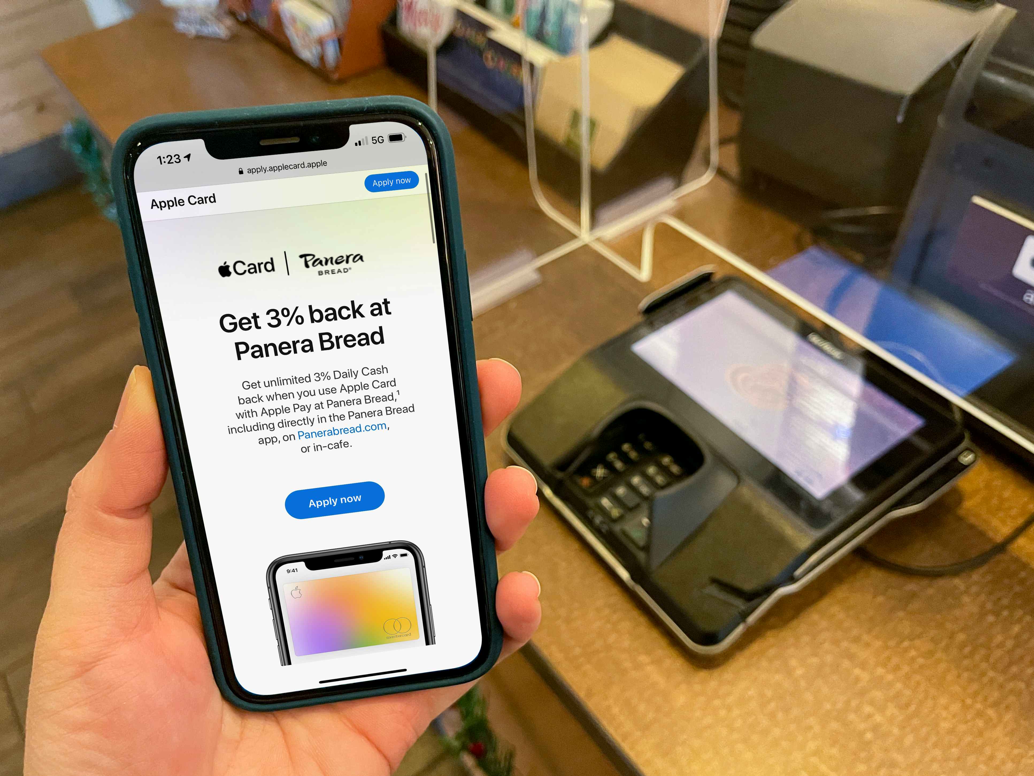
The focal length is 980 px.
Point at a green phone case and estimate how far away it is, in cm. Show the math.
Pixel: (161, 375)
Endpoints: (261, 110), (376, 693)
Apparent span = √((376 − 261)² + (693 − 110)²) = 594 px
Actual span ≈ 14.3 cm
Depth = focal length × actual span / apparent span = 980 × 14.3 / 594 = 23.6 cm
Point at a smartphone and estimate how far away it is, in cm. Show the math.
Pixel: (315, 391)
Endpoints: (266, 110), (369, 693)
Apparent span = √((369 − 266)² + (693 − 110)²) = 592 px
Actual span ≈ 14.7 cm
Depth = focal length × actual span / apparent span = 980 × 14.7 / 592 = 24.3 cm
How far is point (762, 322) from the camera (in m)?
0.319
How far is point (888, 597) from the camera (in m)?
0.278
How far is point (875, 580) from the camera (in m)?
0.282
